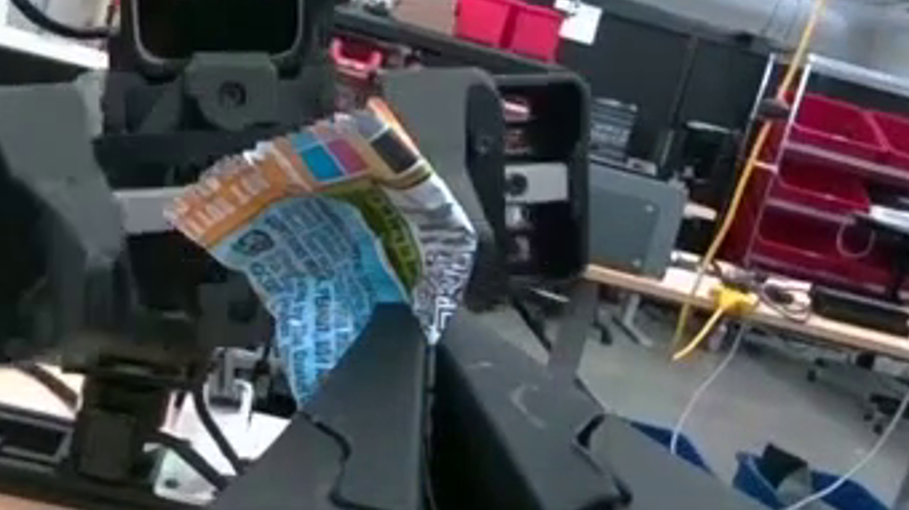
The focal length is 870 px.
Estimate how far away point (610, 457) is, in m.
0.066
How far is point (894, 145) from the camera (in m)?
3.941
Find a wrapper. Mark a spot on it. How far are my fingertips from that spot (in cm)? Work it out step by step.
Where the fingertips would meet: at (423, 340), depth ≈ 10.9 cm
Wrapper: at (324, 214), depth ≈ 11.0 cm
Forward = object depth - fingertip depth = 11.0 - 10.9 = 0.1 cm
Right of the fingertips ≈ -1.2 cm
Down from the fingertips ≈ -1.6 cm
Distance = √(forward² + right² + down²) = √(0.1² + (-1.2)² + (-1.6)²) = 2.0 cm
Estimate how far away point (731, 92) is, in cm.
409.9
